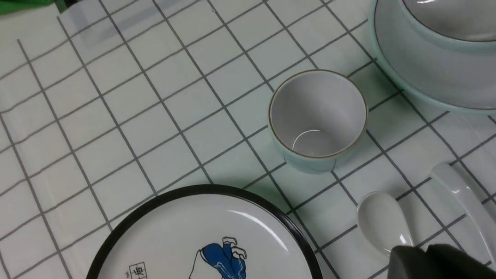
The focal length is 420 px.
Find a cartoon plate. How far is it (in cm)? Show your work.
Pixel: (165, 231)
Edges: (94, 258), (315, 258)
Size in pixels = 315 - 94 = 221 px
Physical size ~ 17.8 cm
Depth = focal length * physical size / size in pixels = 420 * 17.8 / 221 = 33.8 cm
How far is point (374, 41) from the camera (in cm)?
39.6
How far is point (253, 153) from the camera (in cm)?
38.3
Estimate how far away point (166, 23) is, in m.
0.438
